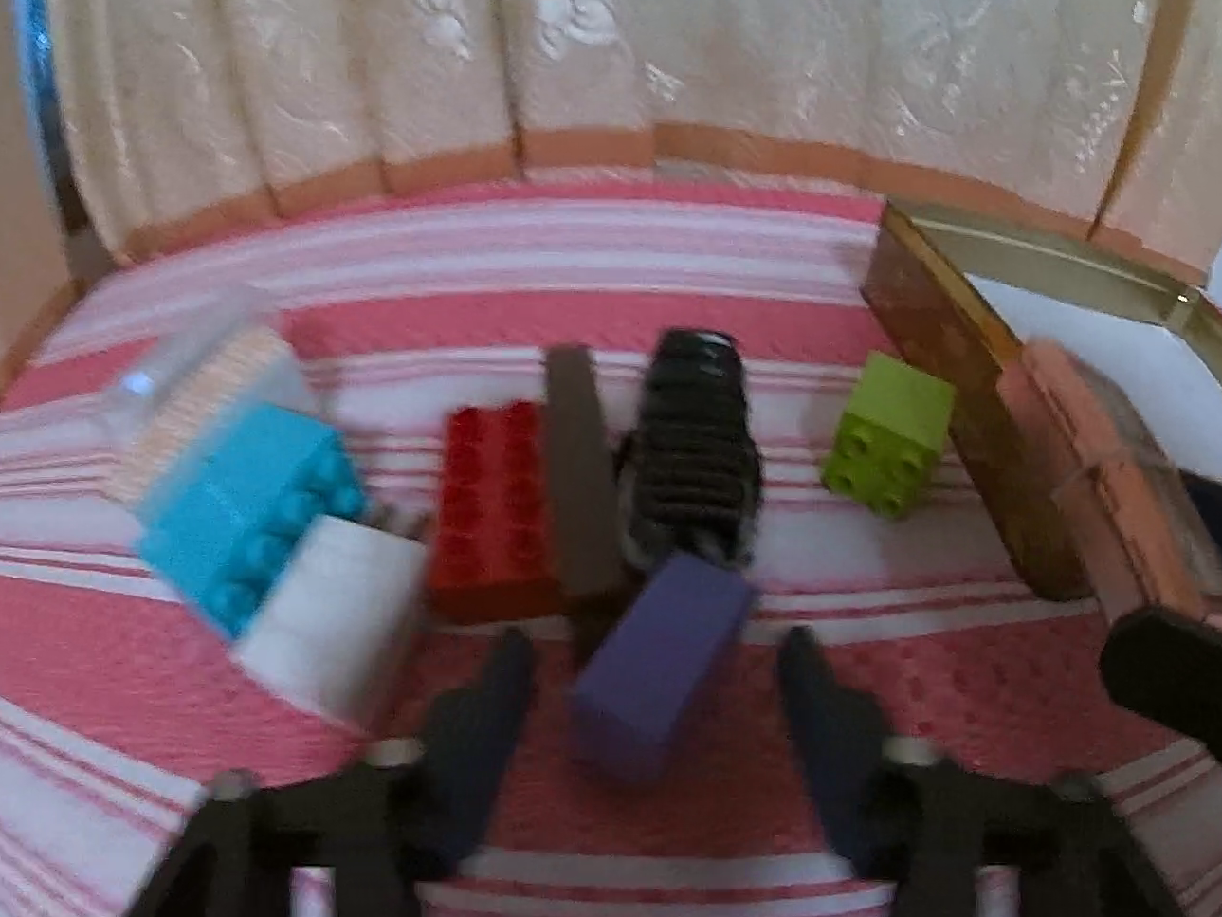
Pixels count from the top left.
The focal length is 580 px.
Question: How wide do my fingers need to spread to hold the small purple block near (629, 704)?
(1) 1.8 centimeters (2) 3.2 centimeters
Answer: 1

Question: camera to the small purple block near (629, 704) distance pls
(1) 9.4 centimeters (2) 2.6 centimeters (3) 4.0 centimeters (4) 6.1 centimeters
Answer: 1

